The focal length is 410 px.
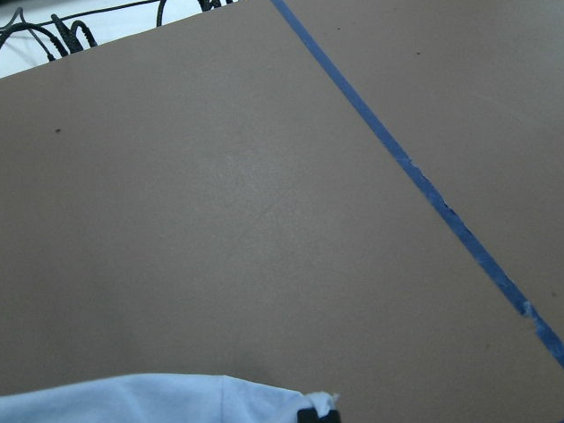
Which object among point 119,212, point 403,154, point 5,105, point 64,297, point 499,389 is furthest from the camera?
point 5,105

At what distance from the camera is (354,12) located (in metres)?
0.379

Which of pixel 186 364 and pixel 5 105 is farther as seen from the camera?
pixel 5 105

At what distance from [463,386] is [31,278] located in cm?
26.0

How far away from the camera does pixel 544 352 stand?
0.757 ft

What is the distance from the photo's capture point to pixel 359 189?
28.5cm

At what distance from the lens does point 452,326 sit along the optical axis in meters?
0.238

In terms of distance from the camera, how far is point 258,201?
0.922 ft

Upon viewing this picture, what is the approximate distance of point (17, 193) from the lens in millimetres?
286

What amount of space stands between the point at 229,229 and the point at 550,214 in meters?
0.213

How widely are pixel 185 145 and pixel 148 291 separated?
4.42 inches

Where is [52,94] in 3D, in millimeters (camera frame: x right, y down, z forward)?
(-184, -94, 332)

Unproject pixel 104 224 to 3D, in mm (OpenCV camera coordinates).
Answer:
(-117, 8, 274)

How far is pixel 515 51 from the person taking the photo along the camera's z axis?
352 mm

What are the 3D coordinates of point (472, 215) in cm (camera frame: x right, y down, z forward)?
(12.6, 0.3, 27.4)

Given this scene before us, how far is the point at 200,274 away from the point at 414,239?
138 millimetres

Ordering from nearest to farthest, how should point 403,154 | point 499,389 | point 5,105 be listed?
point 499,389 → point 403,154 → point 5,105

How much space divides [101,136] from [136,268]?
115mm

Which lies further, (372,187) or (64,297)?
(372,187)

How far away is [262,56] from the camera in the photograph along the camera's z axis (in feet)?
1.151

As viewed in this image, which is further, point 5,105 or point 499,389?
point 5,105

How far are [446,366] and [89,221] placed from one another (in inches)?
9.33

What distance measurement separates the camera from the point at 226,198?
0.283 metres
